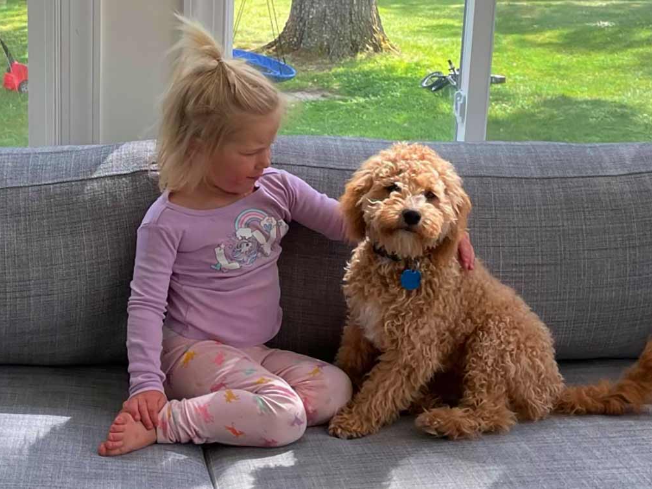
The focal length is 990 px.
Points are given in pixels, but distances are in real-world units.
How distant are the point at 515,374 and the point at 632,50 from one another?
1.15m

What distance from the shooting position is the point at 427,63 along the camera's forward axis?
2530 millimetres

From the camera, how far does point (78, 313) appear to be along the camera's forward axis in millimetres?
1924

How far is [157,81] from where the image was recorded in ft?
7.68

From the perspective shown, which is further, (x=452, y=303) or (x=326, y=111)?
(x=326, y=111)

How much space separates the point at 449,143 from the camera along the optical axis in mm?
2161

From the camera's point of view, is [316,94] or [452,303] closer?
[452,303]

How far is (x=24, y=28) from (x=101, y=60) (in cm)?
21

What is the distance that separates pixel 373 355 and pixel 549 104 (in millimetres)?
1012

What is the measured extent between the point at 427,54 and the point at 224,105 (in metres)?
0.84

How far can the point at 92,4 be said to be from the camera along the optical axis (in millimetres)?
2256

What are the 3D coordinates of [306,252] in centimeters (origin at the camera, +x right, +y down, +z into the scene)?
(-4, 2, 202)

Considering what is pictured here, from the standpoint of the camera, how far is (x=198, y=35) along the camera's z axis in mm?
1891

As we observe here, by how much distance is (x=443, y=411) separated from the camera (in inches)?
70.2

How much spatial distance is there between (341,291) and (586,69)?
102 cm

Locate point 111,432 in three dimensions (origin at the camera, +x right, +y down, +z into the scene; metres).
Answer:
(-0.36, 0.32, 1.66)

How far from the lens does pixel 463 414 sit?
179 centimetres

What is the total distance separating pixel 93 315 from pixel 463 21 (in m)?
1.22

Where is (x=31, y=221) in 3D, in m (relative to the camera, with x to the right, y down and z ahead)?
(-0.58, -0.05, 1.91)

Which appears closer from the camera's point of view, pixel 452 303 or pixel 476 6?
pixel 452 303

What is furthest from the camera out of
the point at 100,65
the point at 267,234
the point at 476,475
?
the point at 100,65

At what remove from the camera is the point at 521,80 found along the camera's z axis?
8.42 feet

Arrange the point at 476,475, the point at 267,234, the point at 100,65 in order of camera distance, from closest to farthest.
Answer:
the point at 476,475, the point at 267,234, the point at 100,65
